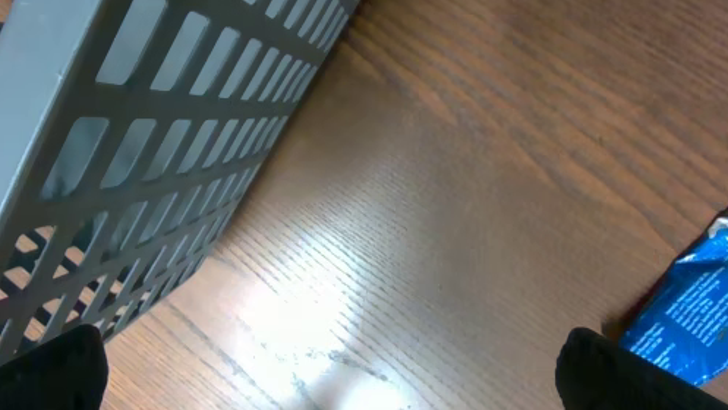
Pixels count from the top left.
The scene depth at the point at (652, 170) is 31.2 centimeters.
The photo places the point at (595, 246) at a depth of 32.4 centimeters.
From the lens, the point at (482, 172) is about 33.1 centimeters away.
The point at (255, 290) appears at a camera distance of 37.4 centimeters.
